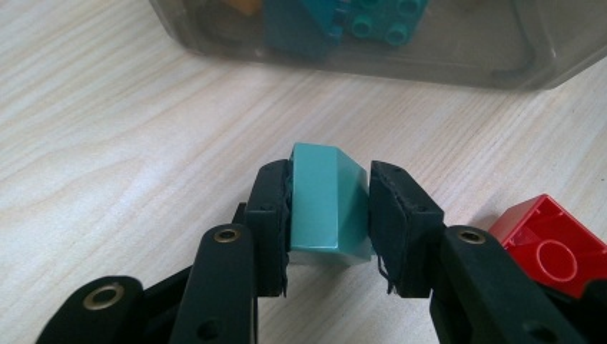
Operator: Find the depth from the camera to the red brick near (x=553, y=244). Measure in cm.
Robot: The red brick near (x=553, y=244) sits about 10.1cm away.
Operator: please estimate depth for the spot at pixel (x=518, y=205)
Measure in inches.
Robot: About 4.6in.
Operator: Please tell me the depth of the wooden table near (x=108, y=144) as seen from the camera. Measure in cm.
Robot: I'd estimate 12.9cm.
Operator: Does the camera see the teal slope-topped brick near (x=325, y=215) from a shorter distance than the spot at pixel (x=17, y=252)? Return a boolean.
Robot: True
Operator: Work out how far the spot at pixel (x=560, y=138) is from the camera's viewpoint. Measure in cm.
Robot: Roughly 14.3cm from the viewpoint.
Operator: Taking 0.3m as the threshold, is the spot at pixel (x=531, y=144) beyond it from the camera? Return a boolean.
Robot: False
